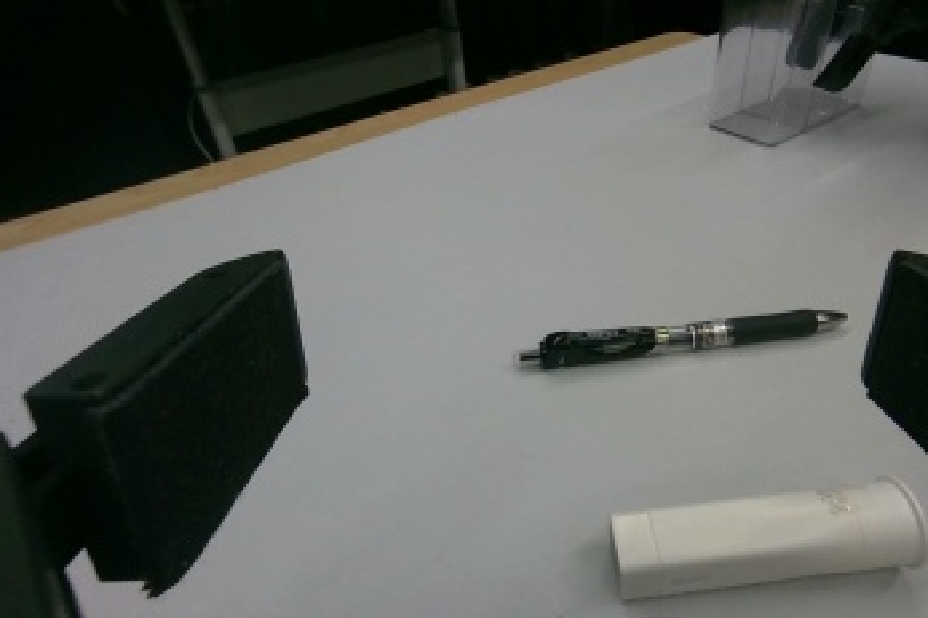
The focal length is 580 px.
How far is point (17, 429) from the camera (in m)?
0.240
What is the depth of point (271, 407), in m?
0.079
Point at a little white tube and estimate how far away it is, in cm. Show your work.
Location: (787, 536)
Edges: (615, 556), (923, 520)
Span in pixels = √((923 - 615)² + (556 - 520)²) = 310 px
Physical span ≈ 8.9 cm
Depth = focal length · physical span / span in pixels = 580 · 8.9 / 310 = 16.7 cm
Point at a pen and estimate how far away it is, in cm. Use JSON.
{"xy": [589, 346], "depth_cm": 24.9}
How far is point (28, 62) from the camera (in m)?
1.435
